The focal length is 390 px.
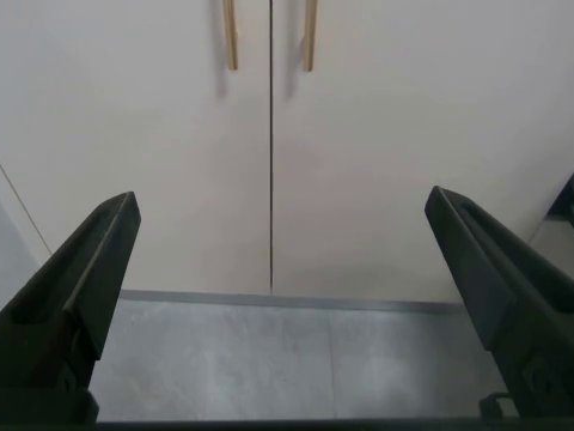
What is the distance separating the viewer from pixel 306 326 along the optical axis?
82.2 centimetres

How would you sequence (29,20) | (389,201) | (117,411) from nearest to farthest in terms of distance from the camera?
(29,20), (389,201), (117,411)

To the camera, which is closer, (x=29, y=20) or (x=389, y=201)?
(x=29, y=20)

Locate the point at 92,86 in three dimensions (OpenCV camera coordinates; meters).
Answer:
(-0.223, -0.148, 0.427)

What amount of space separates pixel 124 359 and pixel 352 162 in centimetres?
59.0

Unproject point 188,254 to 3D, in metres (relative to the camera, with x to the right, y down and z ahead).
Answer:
(-0.167, 0.065, 0.642)

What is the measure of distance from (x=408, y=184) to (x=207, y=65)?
300mm

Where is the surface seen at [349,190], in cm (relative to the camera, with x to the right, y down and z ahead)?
(8.4, -3.4, 54.1)

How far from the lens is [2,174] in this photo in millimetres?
513

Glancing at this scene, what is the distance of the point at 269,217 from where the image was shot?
1.899 ft

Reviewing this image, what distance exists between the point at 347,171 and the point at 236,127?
0.156m

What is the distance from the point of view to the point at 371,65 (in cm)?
41.5

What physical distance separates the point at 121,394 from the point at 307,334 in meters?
0.380

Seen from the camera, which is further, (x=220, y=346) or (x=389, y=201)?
(x=220, y=346)

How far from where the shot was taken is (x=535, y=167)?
1.678 feet

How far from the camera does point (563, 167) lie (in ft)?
1.677

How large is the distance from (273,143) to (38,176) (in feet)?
1.102

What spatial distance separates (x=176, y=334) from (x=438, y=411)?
518 mm

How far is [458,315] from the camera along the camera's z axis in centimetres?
85.1

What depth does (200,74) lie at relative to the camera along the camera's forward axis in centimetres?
41.9

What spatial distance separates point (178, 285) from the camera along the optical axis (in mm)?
707

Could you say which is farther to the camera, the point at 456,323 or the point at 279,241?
the point at 456,323

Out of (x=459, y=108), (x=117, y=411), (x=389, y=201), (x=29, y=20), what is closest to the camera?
(x=29, y=20)
